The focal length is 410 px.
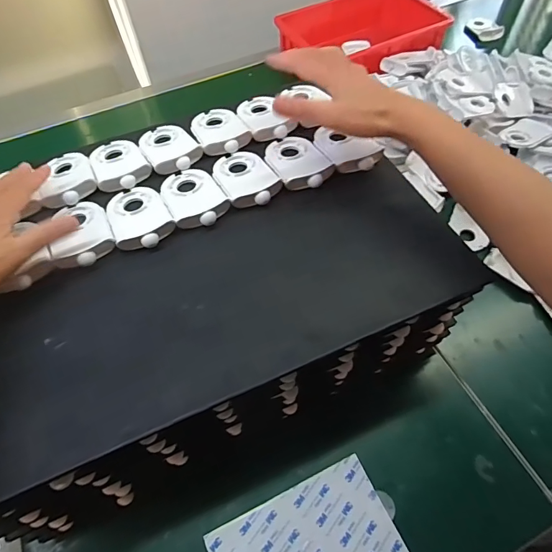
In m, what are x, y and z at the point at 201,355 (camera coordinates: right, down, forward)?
(-0.062, 0.066, 0.340)

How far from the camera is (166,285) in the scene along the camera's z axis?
0.373 metres

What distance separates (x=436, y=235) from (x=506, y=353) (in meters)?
0.200

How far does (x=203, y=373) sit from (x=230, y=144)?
0.863ft

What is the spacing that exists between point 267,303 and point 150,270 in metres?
0.118

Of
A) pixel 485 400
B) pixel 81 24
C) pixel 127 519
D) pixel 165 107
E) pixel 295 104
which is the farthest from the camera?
pixel 81 24

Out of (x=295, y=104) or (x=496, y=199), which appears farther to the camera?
(x=295, y=104)

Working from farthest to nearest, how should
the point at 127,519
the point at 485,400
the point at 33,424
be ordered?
1. the point at 485,400
2. the point at 127,519
3. the point at 33,424

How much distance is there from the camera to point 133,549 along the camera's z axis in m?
0.400

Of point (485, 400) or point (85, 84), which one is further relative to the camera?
point (85, 84)

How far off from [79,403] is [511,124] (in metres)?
0.727

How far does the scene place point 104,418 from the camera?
314mm

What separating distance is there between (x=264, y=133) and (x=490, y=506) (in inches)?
17.95

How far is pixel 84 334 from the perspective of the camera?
0.351 m

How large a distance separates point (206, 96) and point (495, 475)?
1.285 metres

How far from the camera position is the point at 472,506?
1.311 ft

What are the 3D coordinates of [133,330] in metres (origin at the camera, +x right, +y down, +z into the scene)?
(-0.123, 0.047, 0.353)

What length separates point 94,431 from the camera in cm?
30.9

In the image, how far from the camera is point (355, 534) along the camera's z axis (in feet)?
1.276

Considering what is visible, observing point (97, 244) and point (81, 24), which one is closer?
point (97, 244)

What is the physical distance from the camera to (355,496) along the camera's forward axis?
40.8cm

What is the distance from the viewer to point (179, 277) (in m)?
0.377

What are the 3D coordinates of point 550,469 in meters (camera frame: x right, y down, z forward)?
(0.274, 0.193, 0.407)
